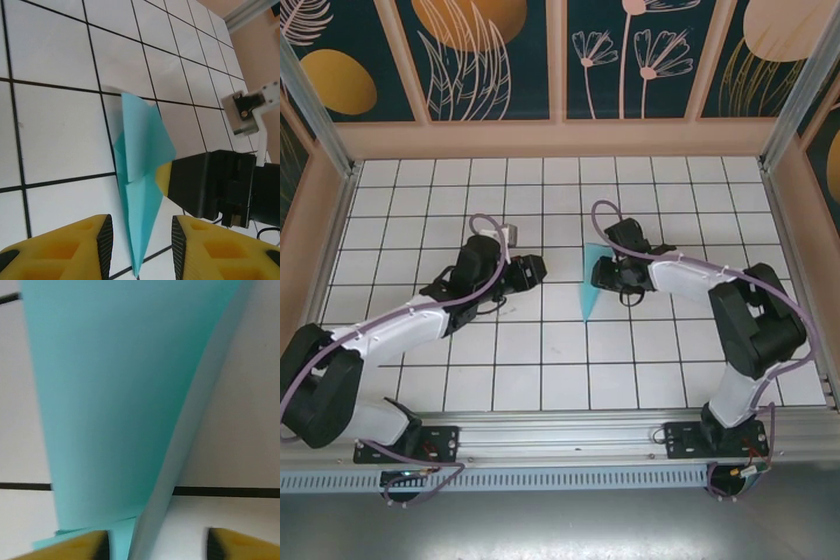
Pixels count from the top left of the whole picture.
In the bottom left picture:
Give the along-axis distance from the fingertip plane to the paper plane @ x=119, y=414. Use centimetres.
4 centimetres
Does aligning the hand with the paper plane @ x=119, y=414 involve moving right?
No
